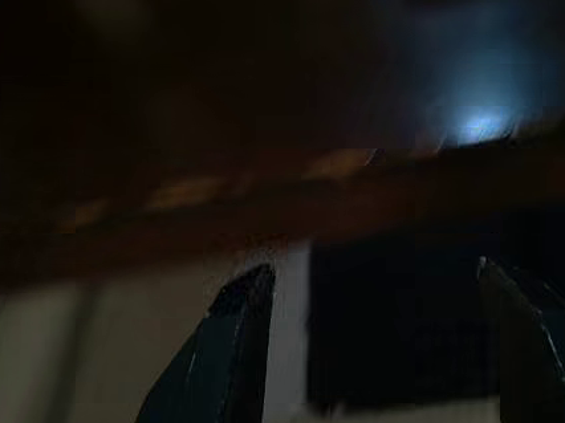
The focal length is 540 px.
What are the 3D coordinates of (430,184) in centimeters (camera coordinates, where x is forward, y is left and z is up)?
(24.6, -6.9, 1.2)

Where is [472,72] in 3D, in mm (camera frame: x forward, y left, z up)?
(257, -93, 68)

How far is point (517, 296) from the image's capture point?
8.9 cm

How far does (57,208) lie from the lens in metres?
0.281

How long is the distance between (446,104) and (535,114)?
0.040 metres

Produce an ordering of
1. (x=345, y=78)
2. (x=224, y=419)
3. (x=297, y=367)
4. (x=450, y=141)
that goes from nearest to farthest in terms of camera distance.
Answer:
1. (x=224, y=419)
2. (x=450, y=141)
3. (x=345, y=78)
4. (x=297, y=367)

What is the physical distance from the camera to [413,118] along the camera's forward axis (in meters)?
0.247

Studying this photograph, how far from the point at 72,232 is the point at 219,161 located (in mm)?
83

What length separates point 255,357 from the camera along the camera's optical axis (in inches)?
3.66

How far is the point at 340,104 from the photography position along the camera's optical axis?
0.884 ft

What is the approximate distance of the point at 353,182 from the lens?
0.808 feet

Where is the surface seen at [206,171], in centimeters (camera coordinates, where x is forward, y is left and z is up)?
(26.4, 3.6, 1.9)

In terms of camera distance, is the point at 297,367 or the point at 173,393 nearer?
the point at 173,393

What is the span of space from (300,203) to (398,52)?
101 millimetres

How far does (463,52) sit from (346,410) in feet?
2.253

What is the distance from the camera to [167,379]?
79 mm

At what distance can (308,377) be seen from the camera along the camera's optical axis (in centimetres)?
88.0

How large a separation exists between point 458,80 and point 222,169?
0.122 m

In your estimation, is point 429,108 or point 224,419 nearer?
point 224,419

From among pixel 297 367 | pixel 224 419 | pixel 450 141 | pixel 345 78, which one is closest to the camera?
pixel 224 419

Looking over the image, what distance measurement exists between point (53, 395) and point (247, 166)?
88.0 centimetres

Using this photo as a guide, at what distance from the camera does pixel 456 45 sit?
0.275 metres
